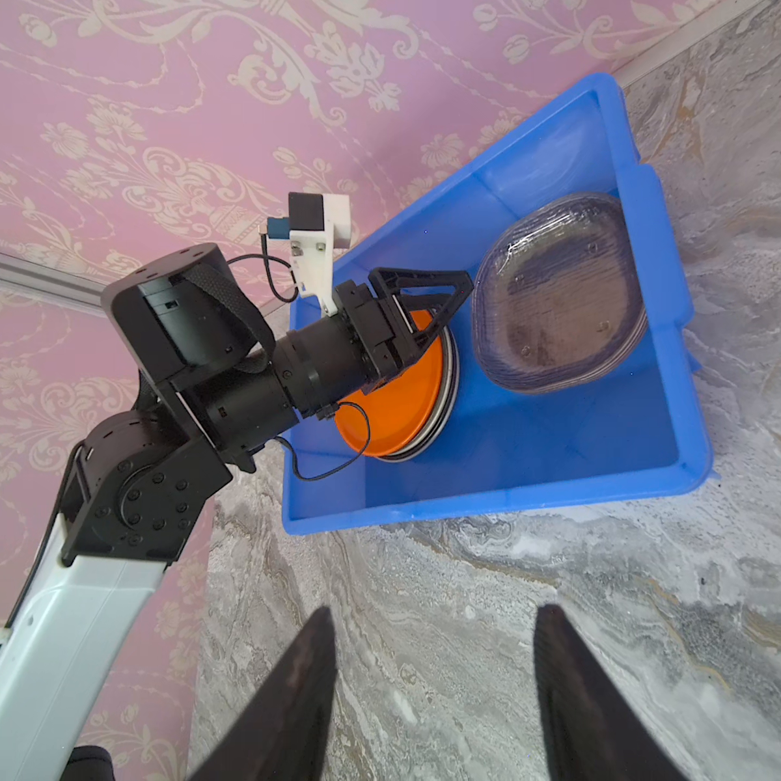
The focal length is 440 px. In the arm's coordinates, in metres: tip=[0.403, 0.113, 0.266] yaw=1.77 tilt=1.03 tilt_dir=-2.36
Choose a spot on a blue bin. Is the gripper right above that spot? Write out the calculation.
Blue bin: pixel (608, 440)
Where the gripper would land: (700, 572)
Error right in the image ≈ -0.042 m
Error up in the image ≈ 0.082 m
Image right, in the arm's axes = (cos(yaw), sin(yaw)) = (cos(1.77), sin(1.77)) = (-0.198, 0.980)
Image up, in the arm's axes = (-sin(yaw), cos(yaw)) = (-0.980, -0.198)
Move = error right × image right + error up × image up = -0.042 × (-0.198, 0.980) + 0.082 × (-0.980, -0.198) = (-0.072, -0.057) m
Goal = tip + move = (0.403, 0.113) + (-0.072, -0.057) = (0.331, 0.056) m
Length of the move = √((-0.072)² + (-0.057)²) = 0.092 m
Lined up (within 0.02 m)? 0.092 ≥ 0.02, so no
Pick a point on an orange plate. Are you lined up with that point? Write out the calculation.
Orange plate: pixel (396, 405)
Where the gripper would land: (700, 572)
Error right in the image ≈ -0.222 m
Error up in the image ≈ 0.134 m
Image right, in the arm's axes = (cos(yaw), sin(yaw)) = (cos(1.77), sin(1.77)) = (-0.198, 0.980)
Image up, in the arm's axes = (-sin(yaw), cos(yaw)) = (-0.980, -0.198)
Move = error right × image right + error up × image up = -0.222 × (-0.198, 0.980) + 0.134 × (-0.980, -0.198) = (-0.087, -0.244) m
Goal = tip + move = (0.403, 0.113) + (-0.087, -0.244) = (0.316, -0.131) m
Length of the move = √((-0.087)² + (-0.244)²) = 0.259 m
Lined up (within 0.02 m)? 0.259 ≥ 0.02, so no
